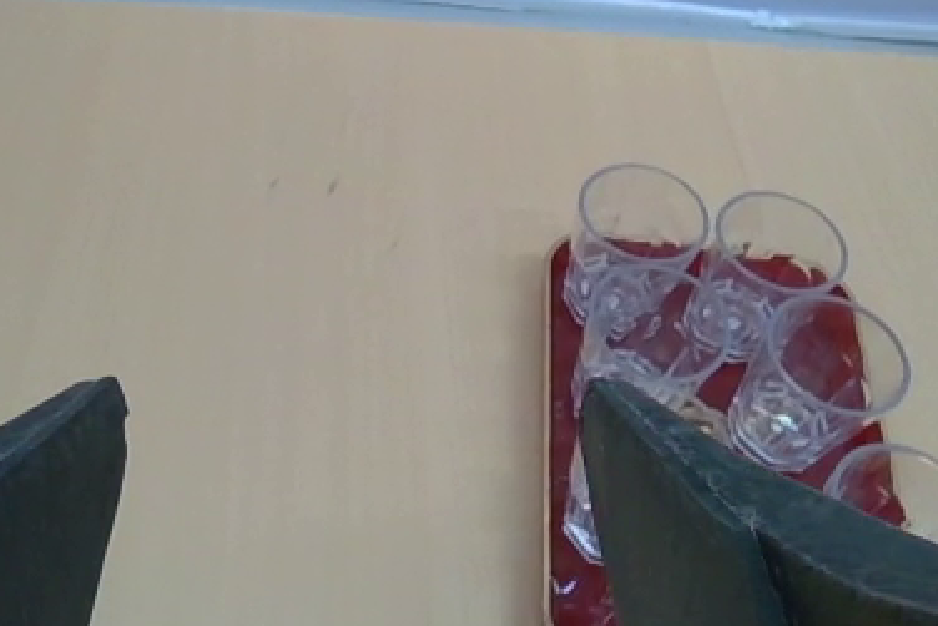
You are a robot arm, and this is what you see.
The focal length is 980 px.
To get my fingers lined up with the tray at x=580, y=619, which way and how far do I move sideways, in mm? right: 85 millimeters
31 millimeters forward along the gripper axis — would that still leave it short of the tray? yes
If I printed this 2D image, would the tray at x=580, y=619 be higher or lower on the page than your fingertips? lower
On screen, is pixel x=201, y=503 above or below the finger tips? below
